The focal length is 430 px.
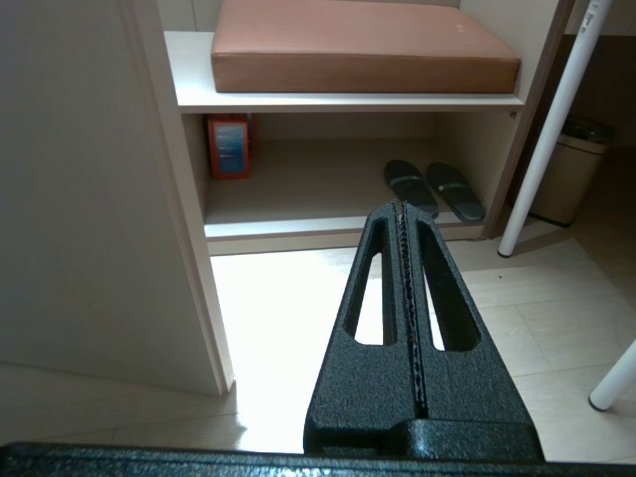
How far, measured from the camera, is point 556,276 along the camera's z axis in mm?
1104

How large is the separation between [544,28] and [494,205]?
18.23 inches

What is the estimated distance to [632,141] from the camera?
1.67 meters

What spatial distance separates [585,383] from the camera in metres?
0.87

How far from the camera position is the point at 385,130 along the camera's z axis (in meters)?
1.49

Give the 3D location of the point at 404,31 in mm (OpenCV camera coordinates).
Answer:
(211, -505, 1024)

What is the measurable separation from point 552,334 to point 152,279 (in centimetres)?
88.1

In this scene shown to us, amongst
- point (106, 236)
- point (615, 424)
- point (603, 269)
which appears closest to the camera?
point (106, 236)

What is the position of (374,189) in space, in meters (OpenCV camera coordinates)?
(0.171, -0.146, 1.283)

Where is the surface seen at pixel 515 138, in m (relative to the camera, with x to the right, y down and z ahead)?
(0.493, -0.249, 1.025)

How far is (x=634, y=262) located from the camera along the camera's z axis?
114.1cm

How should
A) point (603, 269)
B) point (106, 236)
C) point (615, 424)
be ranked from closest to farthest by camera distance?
point (106, 236) → point (615, 424) → point (603, 269)

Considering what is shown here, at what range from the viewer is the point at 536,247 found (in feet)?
3.92

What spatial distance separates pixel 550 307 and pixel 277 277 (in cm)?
70.1

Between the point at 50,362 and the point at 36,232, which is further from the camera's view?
the point at 50,362

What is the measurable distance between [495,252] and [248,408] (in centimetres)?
78.8

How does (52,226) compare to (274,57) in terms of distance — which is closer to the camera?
(52,226)

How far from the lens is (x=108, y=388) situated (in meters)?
0.87

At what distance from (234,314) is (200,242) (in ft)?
1.38

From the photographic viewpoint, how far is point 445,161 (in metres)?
1.39

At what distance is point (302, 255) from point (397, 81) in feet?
1.64

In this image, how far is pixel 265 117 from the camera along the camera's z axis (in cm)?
143.3

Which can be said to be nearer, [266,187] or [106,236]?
[106,236]
